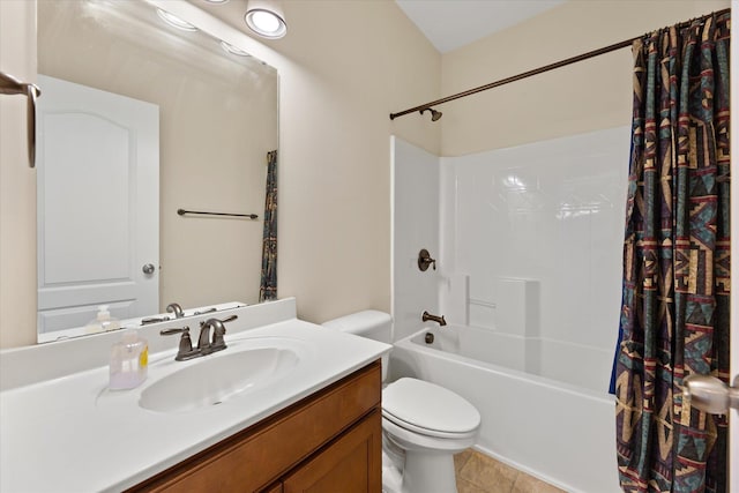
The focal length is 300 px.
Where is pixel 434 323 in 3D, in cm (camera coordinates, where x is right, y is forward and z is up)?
(50, 233, -60)

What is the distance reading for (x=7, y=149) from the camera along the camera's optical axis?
2.41 ft

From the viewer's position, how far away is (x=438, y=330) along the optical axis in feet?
7.67

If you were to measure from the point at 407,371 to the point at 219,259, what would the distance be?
1.29m

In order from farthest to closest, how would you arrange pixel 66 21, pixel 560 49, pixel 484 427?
pixel 560 49 > pixel 484 427 > pixel 66 21

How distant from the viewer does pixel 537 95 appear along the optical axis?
6.97ft

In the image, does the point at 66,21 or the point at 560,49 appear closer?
the point at 66,21

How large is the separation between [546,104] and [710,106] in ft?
3.81

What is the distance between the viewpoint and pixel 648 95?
1165 mm

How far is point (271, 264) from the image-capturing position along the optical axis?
4.22 ft

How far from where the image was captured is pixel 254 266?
124 cm

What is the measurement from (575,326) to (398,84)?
197 cm

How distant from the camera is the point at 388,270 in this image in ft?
6.40

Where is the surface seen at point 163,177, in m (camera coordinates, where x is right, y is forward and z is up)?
(-0.69, 1.01, 0.23)

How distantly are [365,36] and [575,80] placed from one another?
1.41m

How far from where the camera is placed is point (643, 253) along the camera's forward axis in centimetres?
114

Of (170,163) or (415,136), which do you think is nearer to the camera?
(170,163)

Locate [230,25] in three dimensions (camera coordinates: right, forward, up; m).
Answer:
(-0.53, 1.14, 0.84)

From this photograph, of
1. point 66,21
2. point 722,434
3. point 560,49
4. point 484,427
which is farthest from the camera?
point 560,49

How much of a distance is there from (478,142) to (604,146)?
803mm

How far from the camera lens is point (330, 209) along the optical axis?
60.7 inches

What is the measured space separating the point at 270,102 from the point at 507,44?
77.0 inches

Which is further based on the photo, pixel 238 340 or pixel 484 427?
pixel 484 427
